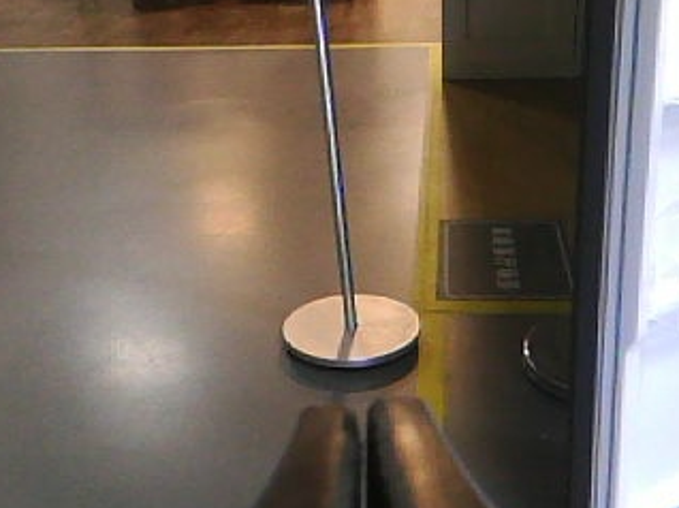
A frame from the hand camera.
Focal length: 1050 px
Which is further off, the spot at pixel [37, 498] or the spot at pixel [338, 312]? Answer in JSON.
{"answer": "spot at pixel [338, 312]"}
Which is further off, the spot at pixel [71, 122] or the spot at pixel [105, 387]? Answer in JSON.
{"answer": "spot at pixel [71, 122]"}
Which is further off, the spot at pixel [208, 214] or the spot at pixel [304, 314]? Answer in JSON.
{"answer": "spot at pixel [208, 214]"}
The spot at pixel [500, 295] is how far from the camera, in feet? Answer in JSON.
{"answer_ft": 7.1}
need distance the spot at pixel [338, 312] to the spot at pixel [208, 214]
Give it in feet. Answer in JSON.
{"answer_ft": 2.2}
